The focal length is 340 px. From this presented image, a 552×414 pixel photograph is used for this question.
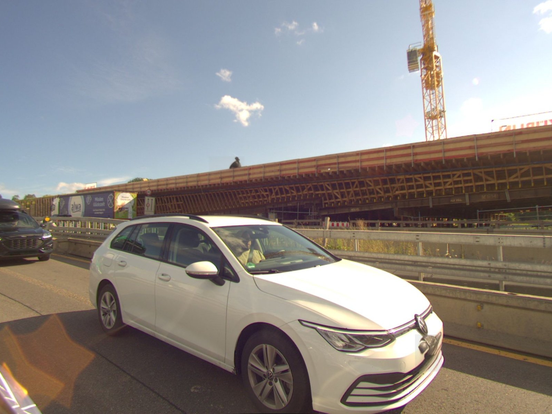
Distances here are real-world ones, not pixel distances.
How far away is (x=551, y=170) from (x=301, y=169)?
54.0 feet

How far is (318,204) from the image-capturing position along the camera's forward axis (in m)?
29.3

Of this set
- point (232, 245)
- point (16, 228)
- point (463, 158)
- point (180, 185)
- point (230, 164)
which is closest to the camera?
point (232, 245)

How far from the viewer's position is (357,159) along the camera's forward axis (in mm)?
24721

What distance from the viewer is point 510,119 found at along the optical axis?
63.2 ft

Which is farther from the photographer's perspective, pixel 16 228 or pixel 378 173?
pixel 378 173

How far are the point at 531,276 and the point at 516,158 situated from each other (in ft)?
61.9

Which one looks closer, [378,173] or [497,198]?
[497,198]

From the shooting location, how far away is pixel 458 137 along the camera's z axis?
20.7m

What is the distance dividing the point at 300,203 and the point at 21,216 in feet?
70.3

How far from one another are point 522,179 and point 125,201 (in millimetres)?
32915

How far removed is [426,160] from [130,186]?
35.5 metres

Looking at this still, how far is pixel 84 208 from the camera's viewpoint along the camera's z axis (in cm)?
3826

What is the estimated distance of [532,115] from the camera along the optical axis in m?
18.7

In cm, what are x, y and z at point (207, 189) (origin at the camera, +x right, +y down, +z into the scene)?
(-697, -169, 3512)

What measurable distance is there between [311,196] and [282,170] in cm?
358

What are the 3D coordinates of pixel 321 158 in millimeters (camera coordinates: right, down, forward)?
(3508, -3603, 26467)

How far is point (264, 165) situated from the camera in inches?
1184

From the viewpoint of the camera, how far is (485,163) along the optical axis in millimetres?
21853

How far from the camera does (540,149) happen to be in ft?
60.1

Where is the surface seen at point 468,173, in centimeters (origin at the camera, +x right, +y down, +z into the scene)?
(1232, -212, 2216)

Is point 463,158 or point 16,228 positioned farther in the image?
point 463,158

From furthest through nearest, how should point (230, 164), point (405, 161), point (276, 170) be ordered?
point (230, 164)
point (276, 170)
point (405, 161)
